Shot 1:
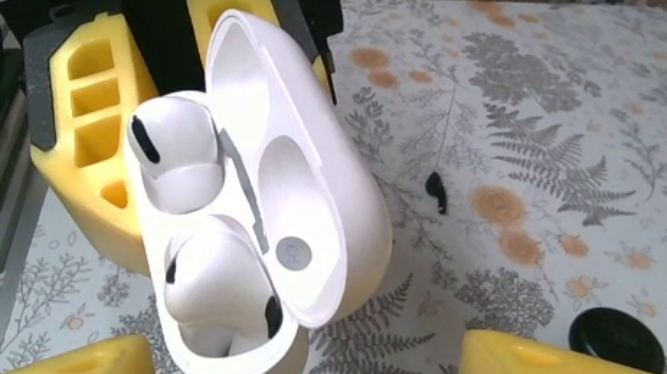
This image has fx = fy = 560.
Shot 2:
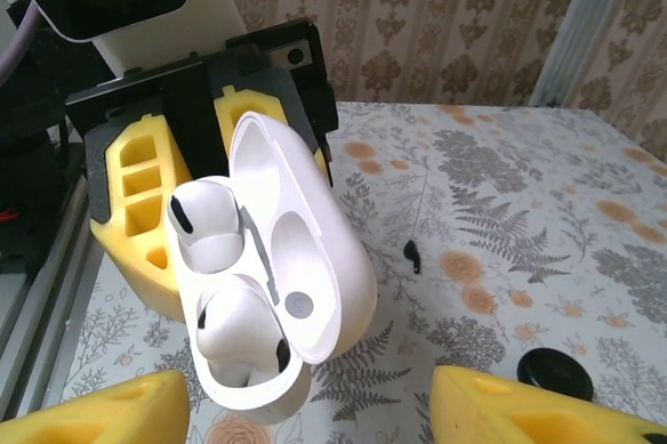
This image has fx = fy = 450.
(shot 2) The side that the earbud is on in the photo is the left.
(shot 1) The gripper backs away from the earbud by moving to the right.
